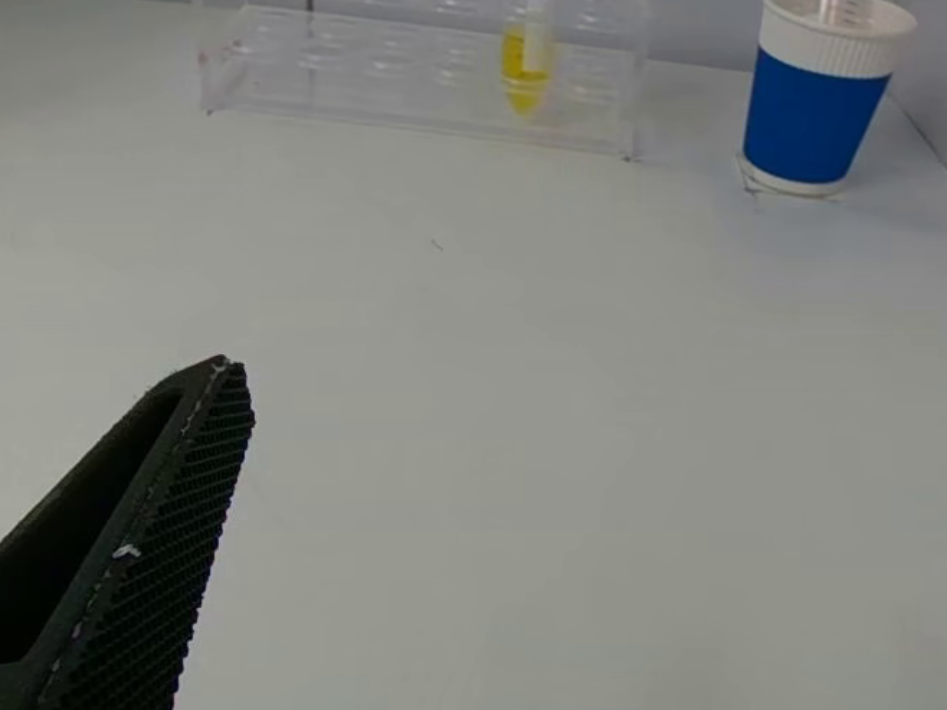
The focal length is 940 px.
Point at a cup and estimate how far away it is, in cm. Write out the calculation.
Location: (821, 64)
Edges: (812, 195), (838, 24)
Apparent size = √((838 - 812)² + (195 - 24)²) = 173 px
True size ≈ 8.9 cm
Distance from the camera = focal length × true size / apparent size = 940 × 8.9 / 173 = 48.4 cm
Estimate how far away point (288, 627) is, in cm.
25.5
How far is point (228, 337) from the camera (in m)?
0.352
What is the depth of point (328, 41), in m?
0.590
